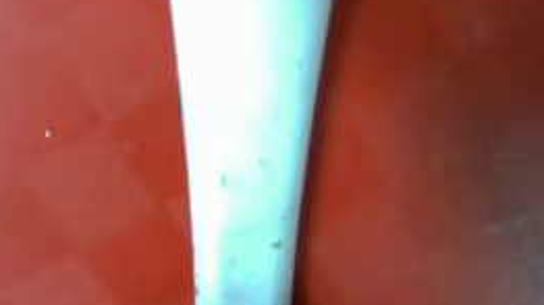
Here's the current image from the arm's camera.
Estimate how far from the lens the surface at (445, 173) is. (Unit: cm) Approximately 8.5 centimetres.
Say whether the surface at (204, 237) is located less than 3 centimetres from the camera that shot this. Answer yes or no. no
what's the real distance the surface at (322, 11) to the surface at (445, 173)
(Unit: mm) Around 27 millimetres.
